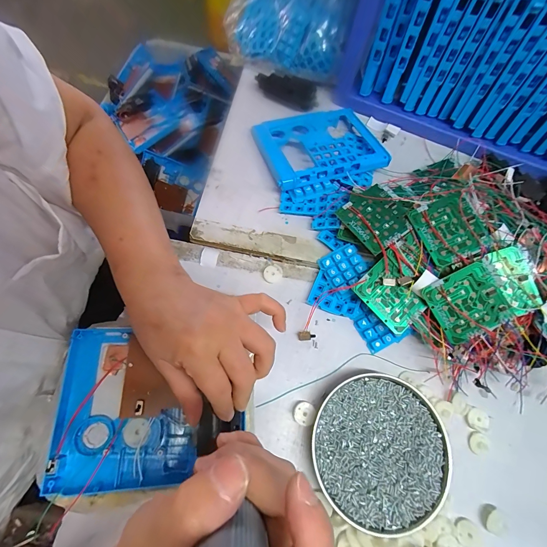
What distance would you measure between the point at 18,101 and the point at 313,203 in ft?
0.970

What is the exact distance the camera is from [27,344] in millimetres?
254

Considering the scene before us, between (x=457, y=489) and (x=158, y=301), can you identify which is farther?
(x=457, y=489)

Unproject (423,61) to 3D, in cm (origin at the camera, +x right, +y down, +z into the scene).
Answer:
(20.4, -29.0, 39.2)

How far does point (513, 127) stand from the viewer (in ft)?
1.365

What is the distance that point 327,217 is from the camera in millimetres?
370

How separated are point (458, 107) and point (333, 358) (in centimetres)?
40.8

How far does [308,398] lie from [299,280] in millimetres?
138

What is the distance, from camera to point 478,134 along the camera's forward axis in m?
0.438

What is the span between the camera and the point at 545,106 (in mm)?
384

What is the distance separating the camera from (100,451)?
0.253 metres

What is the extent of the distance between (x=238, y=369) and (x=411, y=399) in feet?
0.673

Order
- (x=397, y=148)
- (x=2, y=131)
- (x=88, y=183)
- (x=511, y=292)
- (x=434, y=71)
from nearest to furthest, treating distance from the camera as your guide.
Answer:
(x=2, y=131) < (x=88, y=183) < (x=511, y=292) < (x=434, y=71) < (x=397, y=148)

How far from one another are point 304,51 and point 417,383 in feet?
1.600

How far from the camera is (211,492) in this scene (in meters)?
0.114

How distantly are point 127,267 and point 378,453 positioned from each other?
0.305 metres

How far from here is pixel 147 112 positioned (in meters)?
0.702

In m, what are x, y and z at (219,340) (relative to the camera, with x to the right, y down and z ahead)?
(-0.041, 0.050, 0.217)

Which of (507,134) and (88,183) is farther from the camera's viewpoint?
(507,134)

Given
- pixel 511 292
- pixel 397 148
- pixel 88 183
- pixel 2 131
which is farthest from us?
pixel 397 148

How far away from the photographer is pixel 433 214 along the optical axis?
330 millimetres

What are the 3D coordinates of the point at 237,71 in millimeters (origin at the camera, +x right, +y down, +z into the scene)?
(-105, -590, 838)

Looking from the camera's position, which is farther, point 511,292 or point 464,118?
point 464,118
